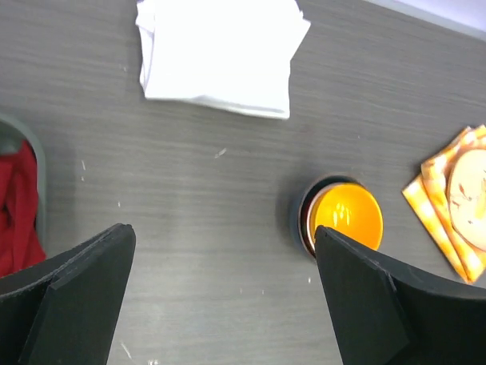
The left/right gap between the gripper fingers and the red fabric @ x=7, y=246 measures 213 millimeters left.
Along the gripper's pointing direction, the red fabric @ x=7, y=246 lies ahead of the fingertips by 74 millimeters.
